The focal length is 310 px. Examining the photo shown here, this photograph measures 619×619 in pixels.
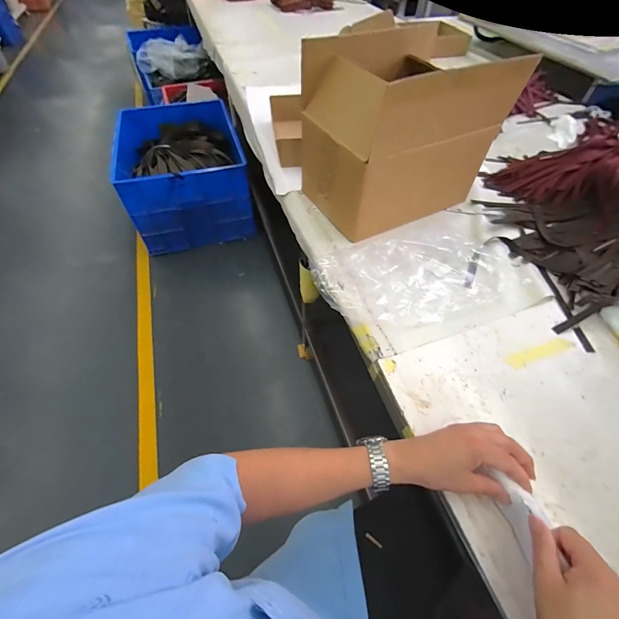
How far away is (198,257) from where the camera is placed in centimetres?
177.1

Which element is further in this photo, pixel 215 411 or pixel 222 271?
pixel 222 271

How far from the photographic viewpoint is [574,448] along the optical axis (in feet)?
1.541

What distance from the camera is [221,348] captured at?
1464 mm

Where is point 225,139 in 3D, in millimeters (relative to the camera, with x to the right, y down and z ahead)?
(-568, -1145, 2115)

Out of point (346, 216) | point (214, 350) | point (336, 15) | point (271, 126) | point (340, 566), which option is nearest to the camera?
point (340, 566)

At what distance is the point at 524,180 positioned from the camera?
0.848 metres

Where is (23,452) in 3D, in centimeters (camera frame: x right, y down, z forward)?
(-130.2, 65.3, 142.9)

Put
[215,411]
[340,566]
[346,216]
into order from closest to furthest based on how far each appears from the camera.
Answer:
[340,566] < [346,216] < [215,411]

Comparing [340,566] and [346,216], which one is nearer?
[340,566]

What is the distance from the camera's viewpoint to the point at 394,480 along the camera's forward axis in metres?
0.398

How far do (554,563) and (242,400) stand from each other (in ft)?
3.805

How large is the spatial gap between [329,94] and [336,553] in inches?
31.12

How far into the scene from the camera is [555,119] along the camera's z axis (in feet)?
3.596

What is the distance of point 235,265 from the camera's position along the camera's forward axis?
1758 millimetres

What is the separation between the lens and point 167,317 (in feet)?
5.074

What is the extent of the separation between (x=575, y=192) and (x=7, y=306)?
244.5cm

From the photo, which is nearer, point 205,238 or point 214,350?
point 214,350

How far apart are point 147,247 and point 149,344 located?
0.587 metres

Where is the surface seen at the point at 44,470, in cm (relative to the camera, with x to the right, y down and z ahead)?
(-122.1, 74.2, 144.3)

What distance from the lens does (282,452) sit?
42.3cm

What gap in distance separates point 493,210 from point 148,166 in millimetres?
1712

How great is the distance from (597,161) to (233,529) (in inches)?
43.52
